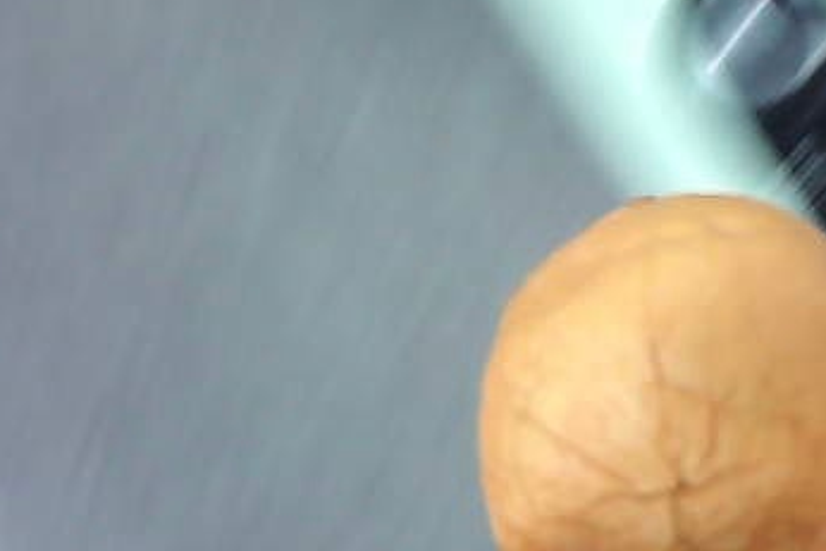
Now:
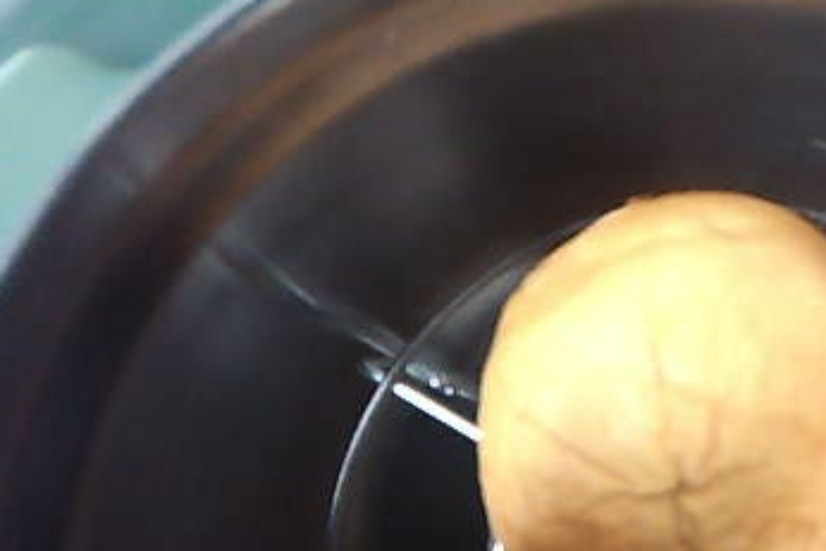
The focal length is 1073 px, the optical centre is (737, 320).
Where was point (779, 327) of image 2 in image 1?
moved
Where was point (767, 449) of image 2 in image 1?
moved
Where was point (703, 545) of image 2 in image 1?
moved
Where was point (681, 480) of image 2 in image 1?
moved
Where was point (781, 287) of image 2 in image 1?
moved
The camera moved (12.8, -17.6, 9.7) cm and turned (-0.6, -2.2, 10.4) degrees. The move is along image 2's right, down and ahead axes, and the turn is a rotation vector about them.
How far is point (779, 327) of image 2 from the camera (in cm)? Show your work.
In image 1: it moved, so can't triangulate
Depth by eye ≈ 10.8 cm
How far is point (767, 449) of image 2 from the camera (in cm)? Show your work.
In image 1: it moved, so can't triangulate
Depth by eye ≈ 10.6 cm
